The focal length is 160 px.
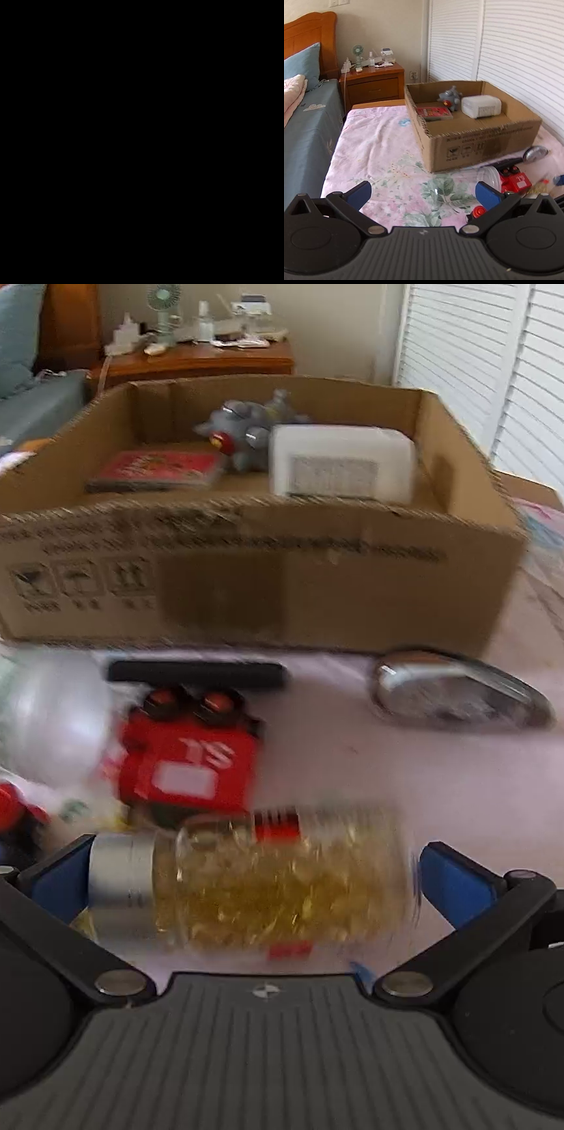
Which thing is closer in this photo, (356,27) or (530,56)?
(530,56)

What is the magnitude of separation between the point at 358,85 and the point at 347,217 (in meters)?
1.137

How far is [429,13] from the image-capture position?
3.762 ft

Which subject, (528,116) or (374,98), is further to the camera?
(374,98)

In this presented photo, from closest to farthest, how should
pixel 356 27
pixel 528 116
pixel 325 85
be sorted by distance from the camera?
pixel 528 116
pixel 325 85
pixel 356 27

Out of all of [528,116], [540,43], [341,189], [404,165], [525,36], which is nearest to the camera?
[341,189]

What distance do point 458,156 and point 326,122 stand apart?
635 mm

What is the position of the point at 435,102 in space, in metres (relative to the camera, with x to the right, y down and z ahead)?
(0.033, -0.109, 0.454)

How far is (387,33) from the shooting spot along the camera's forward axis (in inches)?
46.83

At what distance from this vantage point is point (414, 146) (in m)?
0.320

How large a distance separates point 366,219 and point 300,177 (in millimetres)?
428

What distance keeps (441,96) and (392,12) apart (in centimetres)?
127.3

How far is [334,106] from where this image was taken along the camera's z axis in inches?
33.09

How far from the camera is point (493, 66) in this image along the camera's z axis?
68.3 centimetres

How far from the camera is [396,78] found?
43.63 inches

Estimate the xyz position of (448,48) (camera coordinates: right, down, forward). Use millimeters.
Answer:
(185, -687, 1059)

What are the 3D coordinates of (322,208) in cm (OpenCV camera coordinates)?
(-6.1, 4.0, 7.6)

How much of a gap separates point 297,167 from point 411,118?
37.5 centimetres

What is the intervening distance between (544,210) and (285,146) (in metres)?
0.688

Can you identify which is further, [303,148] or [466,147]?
[303,148]

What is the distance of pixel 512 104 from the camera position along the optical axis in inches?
13.97

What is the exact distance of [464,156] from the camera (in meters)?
0.257

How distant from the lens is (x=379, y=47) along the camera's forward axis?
1244 mm
